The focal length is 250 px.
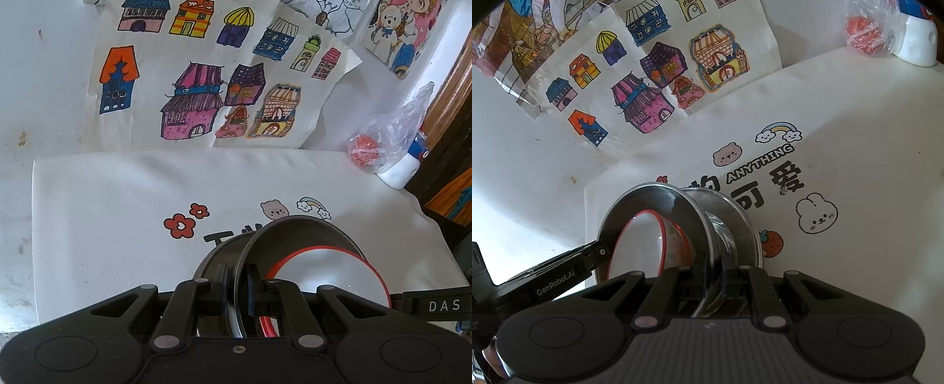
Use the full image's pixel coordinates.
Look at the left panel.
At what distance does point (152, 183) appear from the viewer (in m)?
0.267

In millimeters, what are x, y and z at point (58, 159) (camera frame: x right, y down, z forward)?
(-207, -42, 233)

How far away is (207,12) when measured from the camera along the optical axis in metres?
0.212

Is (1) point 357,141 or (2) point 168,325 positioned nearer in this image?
(2) point 168,325

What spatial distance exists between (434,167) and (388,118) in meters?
0.422

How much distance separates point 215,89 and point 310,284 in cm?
24.8

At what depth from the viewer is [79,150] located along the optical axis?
9.97 inches

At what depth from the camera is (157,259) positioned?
0.672 feet

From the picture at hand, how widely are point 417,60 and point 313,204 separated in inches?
19.18

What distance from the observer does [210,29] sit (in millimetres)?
229

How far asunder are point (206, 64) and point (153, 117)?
0.090 meters

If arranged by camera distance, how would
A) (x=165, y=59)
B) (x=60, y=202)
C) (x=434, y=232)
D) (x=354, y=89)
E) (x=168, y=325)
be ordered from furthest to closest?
(x=434, y=232) > (x=354, y=89) > (x=165, y=59) > (x=60, y=202) > (x=168, y=325)

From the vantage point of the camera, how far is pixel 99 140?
263mm

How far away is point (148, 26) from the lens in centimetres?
19.7

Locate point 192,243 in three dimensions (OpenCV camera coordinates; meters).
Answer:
(-0.041, 0.049, 0.230)

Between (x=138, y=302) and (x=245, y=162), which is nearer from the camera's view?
(x=138, y=302)

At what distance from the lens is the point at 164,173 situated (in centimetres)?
28.5
